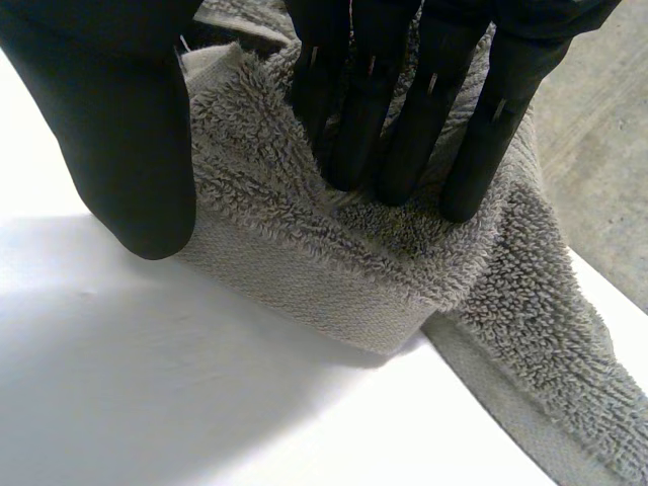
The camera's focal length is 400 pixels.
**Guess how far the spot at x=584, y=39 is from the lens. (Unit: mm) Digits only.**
502

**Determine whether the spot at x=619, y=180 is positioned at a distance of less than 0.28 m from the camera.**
no

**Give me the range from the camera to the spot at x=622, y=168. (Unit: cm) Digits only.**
49

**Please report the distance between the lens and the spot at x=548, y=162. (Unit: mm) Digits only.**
547

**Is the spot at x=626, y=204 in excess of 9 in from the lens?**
yes

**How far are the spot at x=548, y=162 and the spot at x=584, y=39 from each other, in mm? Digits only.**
156

